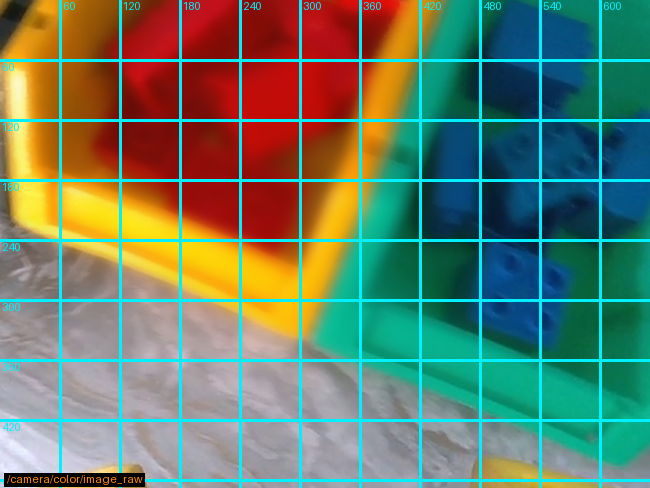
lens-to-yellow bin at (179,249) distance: 20.2 centimeters
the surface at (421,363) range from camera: 19.9 centimeters
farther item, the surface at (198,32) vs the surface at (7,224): the surface at (7,224)
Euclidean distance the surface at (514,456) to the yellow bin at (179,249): 15.6 centimeters
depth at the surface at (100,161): 23.2 centimeters
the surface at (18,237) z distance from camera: 24.1 centimeters
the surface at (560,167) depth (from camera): 21.6 centimeters
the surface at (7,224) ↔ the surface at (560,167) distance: 22.9 centimeters
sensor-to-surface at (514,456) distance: 22.7 centimeters
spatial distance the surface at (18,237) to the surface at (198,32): 11.9 centimeters
